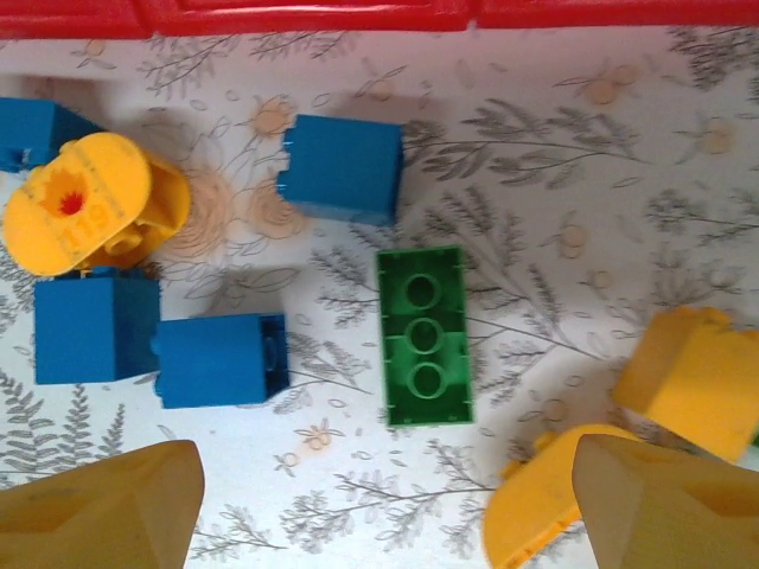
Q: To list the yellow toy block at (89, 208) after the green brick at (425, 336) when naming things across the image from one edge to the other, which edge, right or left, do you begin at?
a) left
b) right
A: b
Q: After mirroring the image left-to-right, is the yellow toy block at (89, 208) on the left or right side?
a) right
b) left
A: a
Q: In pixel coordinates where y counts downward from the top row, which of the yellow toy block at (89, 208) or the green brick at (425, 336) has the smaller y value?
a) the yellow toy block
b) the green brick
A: a
